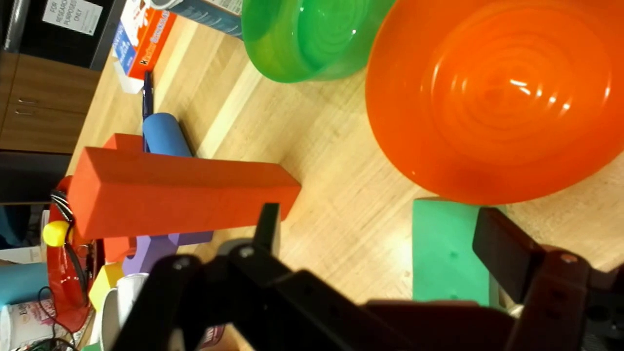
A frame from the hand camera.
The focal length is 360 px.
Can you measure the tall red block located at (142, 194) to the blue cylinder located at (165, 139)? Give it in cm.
20

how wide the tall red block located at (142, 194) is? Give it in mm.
47

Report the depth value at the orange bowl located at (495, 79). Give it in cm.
19

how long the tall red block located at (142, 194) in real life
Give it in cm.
15

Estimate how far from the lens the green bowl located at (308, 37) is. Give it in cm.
29

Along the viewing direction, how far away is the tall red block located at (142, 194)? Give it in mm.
188

